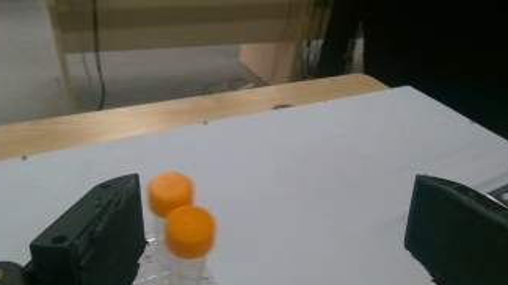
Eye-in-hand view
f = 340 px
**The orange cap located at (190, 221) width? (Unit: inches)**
0.7 in.

